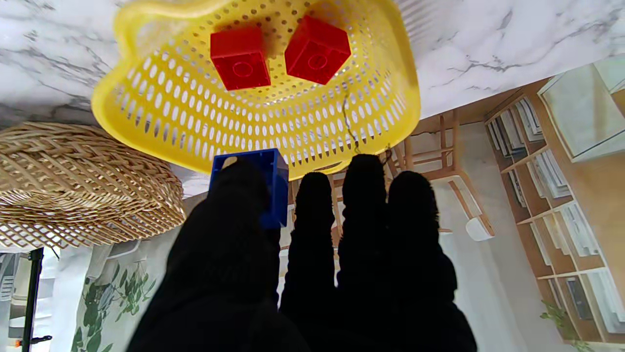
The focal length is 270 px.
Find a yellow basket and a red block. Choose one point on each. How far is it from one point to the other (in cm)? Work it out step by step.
Yellow basket: pixel (166, 108), depth: about 17.7 cm
Red block: pixel (318, 53), depth: about 16.8 cm
Gap across the image: about 10.6 cm
Depth gap = 17.7 - 16.8 = 0.9 cm
Distance = sqrt(gap across the image^2 + depth gap^2) = sqrt(10.6^2 + 0.9^2) = 10.6 cm
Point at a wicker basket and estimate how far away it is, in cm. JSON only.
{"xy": [74, 184], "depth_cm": 21.7}
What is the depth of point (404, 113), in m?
0.182
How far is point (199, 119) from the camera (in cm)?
20.2
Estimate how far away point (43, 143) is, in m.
0.213
